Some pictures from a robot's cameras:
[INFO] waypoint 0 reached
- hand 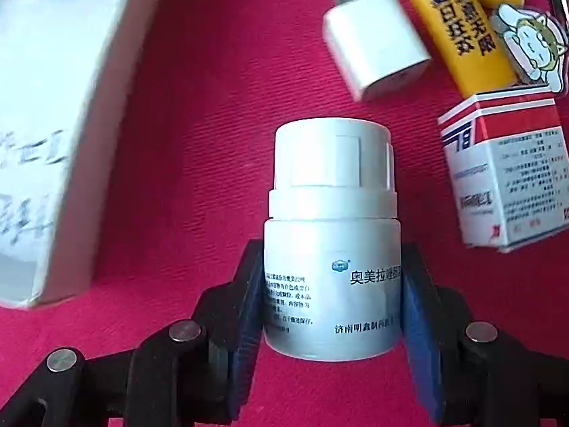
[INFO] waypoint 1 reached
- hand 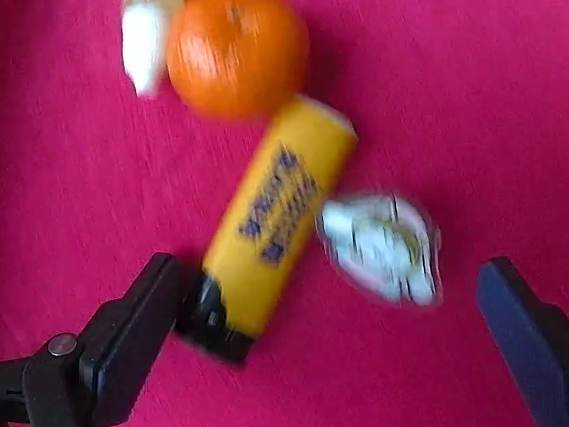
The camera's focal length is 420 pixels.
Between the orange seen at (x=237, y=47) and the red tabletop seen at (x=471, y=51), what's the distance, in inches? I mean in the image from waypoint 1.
Roughly 4 inches.
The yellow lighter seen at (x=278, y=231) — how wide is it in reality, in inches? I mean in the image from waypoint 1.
Roughly 1 inch.
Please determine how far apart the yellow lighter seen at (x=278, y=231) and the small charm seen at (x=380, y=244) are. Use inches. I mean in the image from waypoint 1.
1 inch
